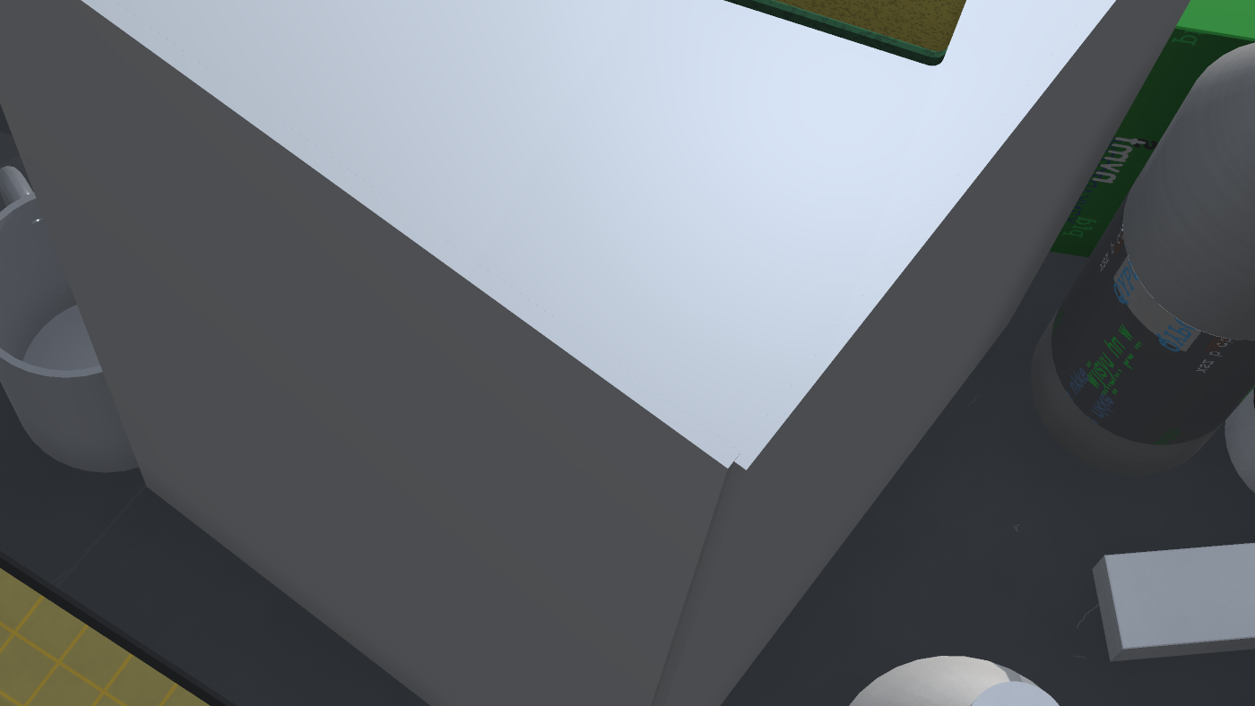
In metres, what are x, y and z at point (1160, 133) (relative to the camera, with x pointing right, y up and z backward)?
(0.223, 0.092, -0.936)

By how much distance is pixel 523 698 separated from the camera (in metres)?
0.822

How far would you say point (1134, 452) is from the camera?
980mm

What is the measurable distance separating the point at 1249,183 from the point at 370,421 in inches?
12.89

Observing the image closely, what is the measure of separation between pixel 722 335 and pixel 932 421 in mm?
488

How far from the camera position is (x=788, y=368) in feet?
1.712

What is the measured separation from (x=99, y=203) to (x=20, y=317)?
30.8 cm

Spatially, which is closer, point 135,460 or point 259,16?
point 259,16

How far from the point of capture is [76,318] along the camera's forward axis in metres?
0.996

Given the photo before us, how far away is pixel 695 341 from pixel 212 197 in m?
0.154

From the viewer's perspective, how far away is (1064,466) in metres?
1.005

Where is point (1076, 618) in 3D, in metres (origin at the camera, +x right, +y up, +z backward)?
(0.196, -0.116, -0.978)

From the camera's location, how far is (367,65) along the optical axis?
54.6 cm

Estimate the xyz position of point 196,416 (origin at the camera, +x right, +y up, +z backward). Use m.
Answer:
(-0.156, -0.023, -0.808)

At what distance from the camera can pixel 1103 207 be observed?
1001 mm

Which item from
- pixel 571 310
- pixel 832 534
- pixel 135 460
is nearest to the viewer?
pixel 571 310

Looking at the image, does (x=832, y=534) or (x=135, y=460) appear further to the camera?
(x=135, y=460)

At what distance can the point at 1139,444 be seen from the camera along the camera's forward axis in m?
0.971

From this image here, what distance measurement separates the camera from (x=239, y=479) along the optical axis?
84.3 cm

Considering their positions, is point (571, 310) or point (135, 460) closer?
point (571, 310)

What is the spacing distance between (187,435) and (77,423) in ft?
0.318

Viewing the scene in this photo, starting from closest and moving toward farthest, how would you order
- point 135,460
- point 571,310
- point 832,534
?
point 571,310 → point 832,534 → point 135,460

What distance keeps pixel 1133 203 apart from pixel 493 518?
32.9cm
